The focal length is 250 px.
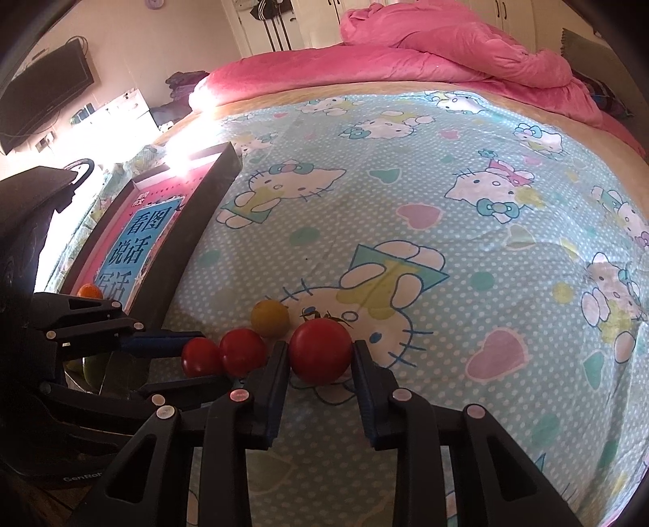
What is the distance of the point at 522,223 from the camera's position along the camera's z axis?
0.483ft

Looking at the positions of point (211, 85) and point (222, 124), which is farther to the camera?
point (211, 85)

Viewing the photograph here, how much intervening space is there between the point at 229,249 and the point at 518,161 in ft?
1.053

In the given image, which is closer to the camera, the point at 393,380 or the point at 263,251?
the point at 393,380

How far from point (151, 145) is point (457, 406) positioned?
72.4 cm

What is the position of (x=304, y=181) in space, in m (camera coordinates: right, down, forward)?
(-0.017, -0.099, 0.228)

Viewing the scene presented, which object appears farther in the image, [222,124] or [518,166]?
[222,124]

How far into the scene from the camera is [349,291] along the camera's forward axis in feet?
0.499

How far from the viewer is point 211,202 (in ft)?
0.746

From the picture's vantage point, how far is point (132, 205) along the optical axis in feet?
0.968

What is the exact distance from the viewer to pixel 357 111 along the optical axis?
318 millimetres

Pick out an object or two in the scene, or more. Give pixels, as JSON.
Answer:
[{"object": "pink quilt", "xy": [446, 53]}, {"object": "TV", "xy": [45, 93]}]

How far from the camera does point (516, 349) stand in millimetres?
102

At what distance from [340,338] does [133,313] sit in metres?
0.148

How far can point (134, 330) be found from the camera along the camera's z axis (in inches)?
4.63

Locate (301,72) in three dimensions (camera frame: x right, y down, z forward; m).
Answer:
(-0.053, -0.569, 0.490)

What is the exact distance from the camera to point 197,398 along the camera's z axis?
10.7 centimetres

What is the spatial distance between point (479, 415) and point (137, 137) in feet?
5.692
